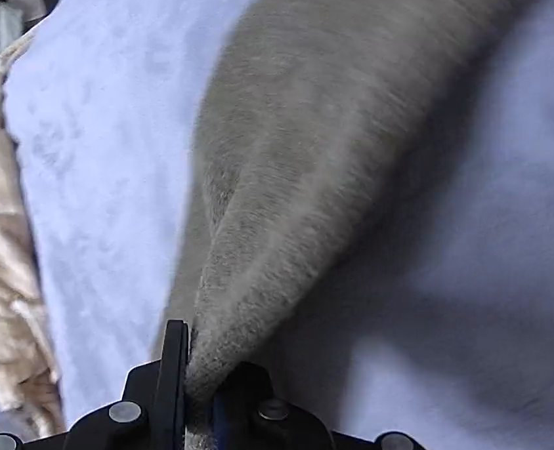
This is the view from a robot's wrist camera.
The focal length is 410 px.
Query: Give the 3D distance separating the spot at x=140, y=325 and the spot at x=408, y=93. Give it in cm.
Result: 23.1 cm.
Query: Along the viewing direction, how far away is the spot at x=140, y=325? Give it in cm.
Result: 25.7 cm.
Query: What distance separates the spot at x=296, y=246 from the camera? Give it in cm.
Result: 9.5 cm.
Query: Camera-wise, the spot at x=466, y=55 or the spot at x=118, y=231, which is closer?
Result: The spot at x=466, y=55.
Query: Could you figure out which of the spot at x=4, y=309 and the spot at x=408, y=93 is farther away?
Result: The spot at x=4, y=309.
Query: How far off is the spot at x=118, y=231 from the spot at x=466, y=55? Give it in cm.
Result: 22.9 cm.
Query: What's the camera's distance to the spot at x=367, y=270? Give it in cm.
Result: 12.2 cm.
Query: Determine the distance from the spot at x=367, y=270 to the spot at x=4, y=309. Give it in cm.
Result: 63.5 cm.
